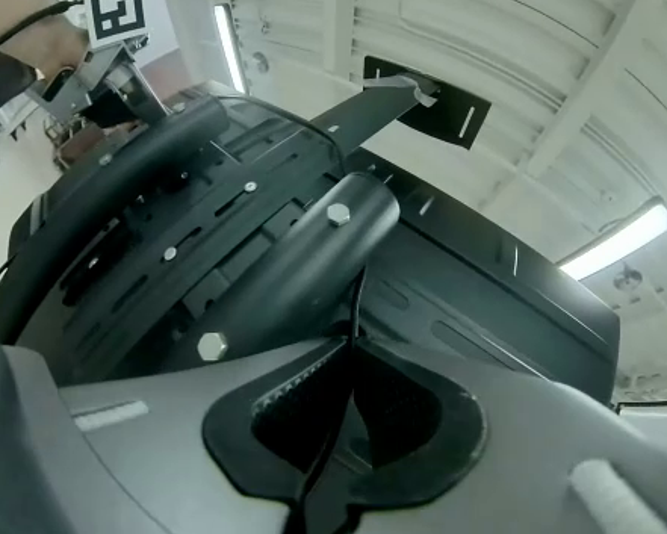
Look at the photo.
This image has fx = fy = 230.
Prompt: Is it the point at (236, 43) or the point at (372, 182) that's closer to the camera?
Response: The point at (372, 182)

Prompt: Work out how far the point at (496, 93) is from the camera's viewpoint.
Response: 0.874 m

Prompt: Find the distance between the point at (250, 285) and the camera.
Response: 0.114 m

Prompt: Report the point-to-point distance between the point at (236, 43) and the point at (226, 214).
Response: 2.233 m

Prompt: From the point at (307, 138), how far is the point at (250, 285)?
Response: 0.179 m

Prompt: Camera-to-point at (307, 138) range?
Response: 0.218 m

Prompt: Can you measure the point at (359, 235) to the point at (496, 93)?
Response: 1.514 m

